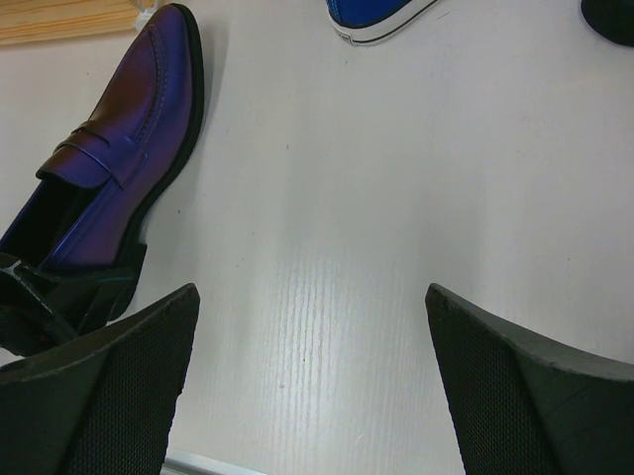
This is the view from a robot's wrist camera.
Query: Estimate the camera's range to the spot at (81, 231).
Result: 29.9 cm.
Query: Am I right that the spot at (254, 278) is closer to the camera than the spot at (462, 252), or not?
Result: No.
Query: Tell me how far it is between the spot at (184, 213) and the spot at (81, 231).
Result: 8.7 cm.
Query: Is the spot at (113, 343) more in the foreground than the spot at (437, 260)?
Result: Yes.
